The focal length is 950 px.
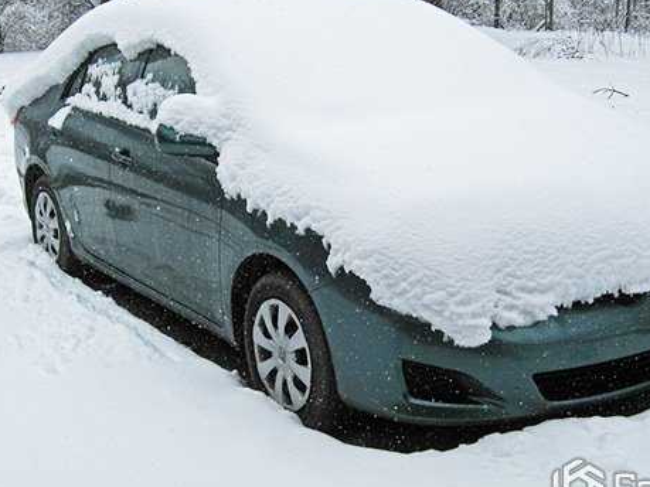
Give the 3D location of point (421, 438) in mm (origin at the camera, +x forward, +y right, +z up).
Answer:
(3583, 361, -730)

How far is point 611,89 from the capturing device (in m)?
9.13

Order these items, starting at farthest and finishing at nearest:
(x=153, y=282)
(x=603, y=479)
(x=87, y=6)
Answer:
(x=87, y=6), (x=153, y=282), (x=603, y=479)

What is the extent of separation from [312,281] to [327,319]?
15 centimetres

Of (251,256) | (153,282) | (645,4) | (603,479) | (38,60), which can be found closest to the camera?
(603,479)

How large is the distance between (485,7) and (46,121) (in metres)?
21.6

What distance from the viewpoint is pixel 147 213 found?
4438 millimetres

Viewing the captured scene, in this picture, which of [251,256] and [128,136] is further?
[128,136]

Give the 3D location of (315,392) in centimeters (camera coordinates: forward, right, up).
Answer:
(348, -4, -54)

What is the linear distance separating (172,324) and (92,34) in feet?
5.43

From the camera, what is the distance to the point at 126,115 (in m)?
4.69

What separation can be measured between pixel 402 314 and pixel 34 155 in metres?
3.29

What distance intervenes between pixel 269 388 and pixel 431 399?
783mm

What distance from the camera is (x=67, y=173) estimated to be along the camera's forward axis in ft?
17.3

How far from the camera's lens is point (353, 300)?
323cm

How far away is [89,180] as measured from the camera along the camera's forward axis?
16.4 ft

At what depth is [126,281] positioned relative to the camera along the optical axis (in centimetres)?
484

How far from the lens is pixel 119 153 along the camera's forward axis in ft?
15.3

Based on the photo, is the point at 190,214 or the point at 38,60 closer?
the point at 190,214

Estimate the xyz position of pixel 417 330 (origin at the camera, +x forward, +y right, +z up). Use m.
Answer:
(3.14, 0.30, -0.29)

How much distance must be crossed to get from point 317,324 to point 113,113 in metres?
1.98

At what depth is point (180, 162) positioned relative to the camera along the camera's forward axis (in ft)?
13.7

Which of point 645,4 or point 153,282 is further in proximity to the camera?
point 645,4
